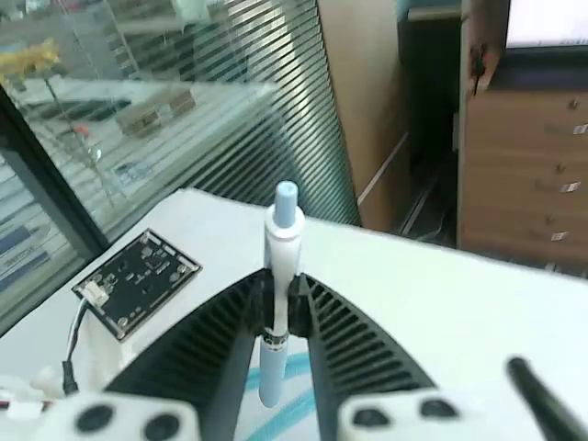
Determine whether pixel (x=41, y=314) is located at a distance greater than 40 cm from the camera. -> Yep.
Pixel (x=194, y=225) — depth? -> 74.9 cm.
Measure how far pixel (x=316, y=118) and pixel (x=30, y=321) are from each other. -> 90.6 cm.
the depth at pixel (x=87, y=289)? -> 65.8 cm.
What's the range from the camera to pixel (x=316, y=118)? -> 126.3 cm.
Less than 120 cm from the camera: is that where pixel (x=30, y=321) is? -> Yep.
